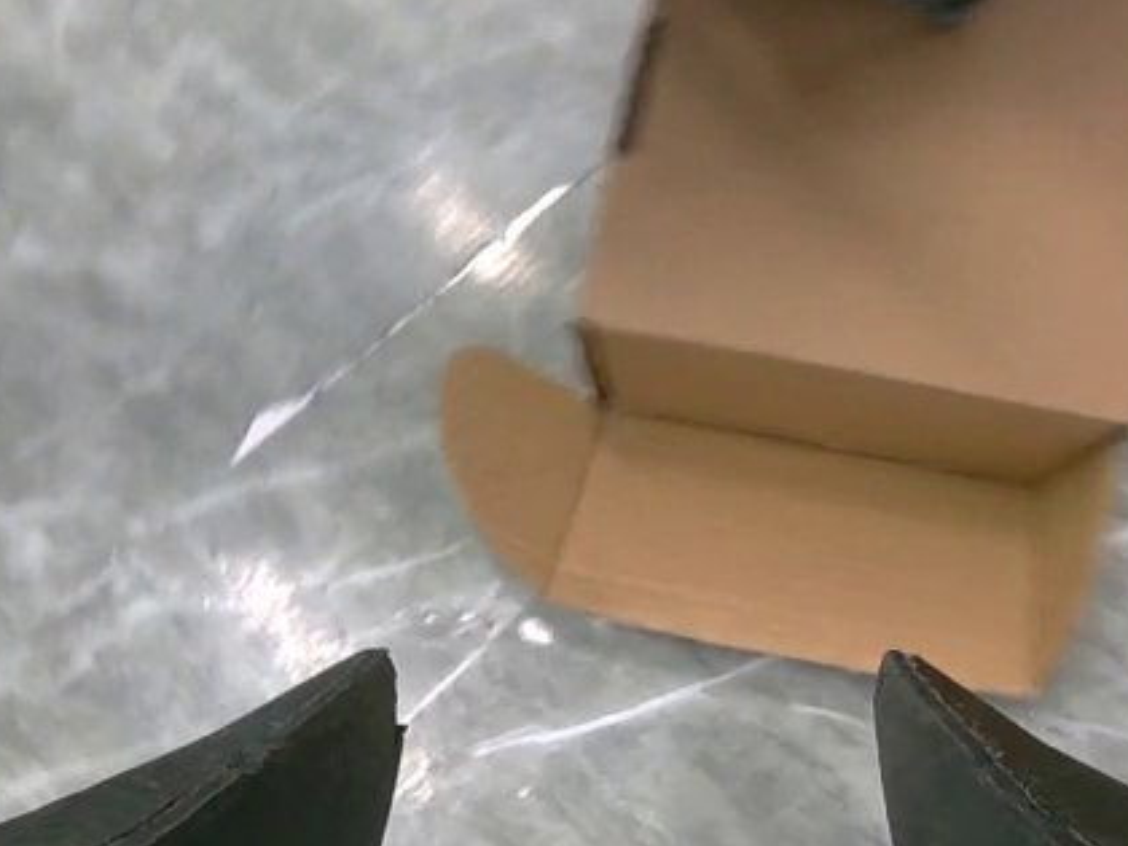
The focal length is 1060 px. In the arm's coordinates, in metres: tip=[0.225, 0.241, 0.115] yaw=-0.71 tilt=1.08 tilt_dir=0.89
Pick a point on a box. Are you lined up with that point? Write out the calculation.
Box: at (874, 304)
Where the gripper would land, going straight down: (680, 712)
Offset right in the picture ≈ 0.042 m
Offset up in the picture ≈ 0.074 m
Picture right, in the arm's axes = (cos(yaw), sin(yaw)) = (cos(-0.71), sin(-0.71)) = (0.758, -0.652)
Picture up, in the arm's axes = (-sin(yaw), cos(yaw)) = (0.652, 0.758)
Move = offset right × picture right + offset up × picture up = 0.042 × (0.758, -0.652) + 0.074 × (0.652, 0.758) = (0.080, 0.029) m
New position = tip + move = (0.225, 0.241) + (0.080, 0.029) = (0.305, 0.270) m
Length of the move = √(0.080² + 0.029²) = 0.085 m
Lined up (within 0.02 m)? 0.085 ≥ 0.02, so no
